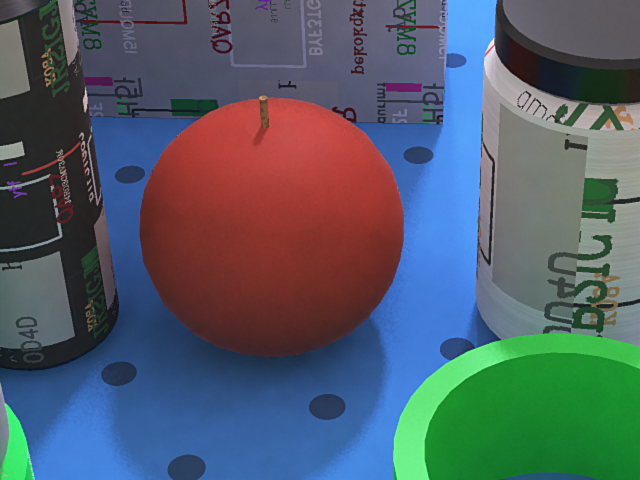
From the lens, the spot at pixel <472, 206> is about 555 mm away.
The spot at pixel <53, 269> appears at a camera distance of 468 mm.
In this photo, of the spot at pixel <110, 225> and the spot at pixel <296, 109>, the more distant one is the spot at pixel <110, 225>.
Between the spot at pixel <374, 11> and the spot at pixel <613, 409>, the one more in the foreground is the spot at pixel <613, 409>.
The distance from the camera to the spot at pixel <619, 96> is 419 mm.
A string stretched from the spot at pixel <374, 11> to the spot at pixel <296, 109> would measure 109 mm.
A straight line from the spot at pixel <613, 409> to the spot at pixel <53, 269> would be 173 mm long.
